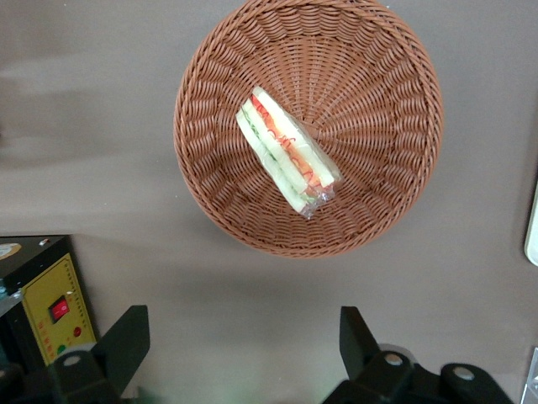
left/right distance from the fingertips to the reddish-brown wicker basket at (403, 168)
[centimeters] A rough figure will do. Right by 17 centimeters
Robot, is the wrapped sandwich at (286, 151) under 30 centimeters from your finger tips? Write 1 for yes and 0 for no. 1
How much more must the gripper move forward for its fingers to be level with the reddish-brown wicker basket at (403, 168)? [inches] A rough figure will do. 9 inches
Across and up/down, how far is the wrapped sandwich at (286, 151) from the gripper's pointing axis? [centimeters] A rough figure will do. Right by 3 centimeters / up by 8 centimeters
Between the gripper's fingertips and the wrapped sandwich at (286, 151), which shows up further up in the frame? The wrapped sandwich at (286, 151)
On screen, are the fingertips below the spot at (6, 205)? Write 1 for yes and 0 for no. 1
